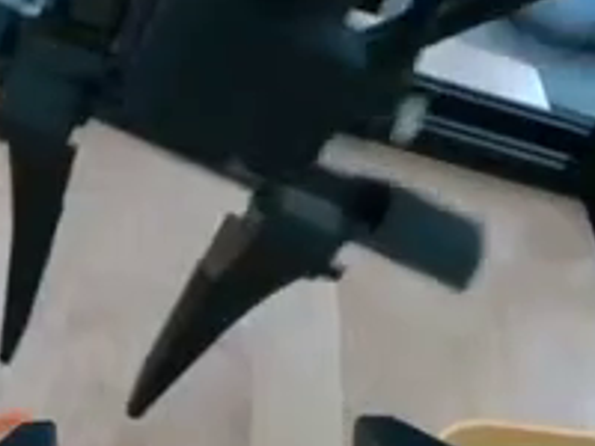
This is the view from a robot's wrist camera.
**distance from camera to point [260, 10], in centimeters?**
Around 21.6 centimeters.

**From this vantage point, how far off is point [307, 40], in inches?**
Estimated at 8.6 inches.

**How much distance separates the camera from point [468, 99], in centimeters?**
72.1 centimeters.

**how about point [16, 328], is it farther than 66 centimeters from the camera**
no

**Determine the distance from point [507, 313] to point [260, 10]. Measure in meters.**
About 0.407 meters.

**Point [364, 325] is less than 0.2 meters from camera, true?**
no

